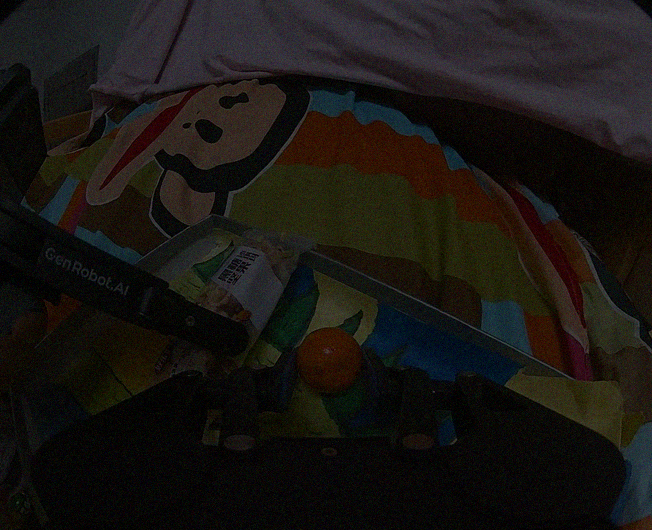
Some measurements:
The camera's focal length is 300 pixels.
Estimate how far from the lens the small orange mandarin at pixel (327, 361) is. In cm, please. About 12.7 centimeters
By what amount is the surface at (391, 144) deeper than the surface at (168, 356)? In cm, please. About 13.1 centimeters
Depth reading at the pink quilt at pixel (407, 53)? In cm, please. About 27.9 centimeters
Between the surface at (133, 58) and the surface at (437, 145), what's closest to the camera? The surface at (437, 145)
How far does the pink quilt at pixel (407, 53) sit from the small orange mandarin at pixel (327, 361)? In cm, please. About 35.3 centimeters
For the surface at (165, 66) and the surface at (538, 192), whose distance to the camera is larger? The surface at (165, 66)
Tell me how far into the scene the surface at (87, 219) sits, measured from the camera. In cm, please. About 27.0 centimeters
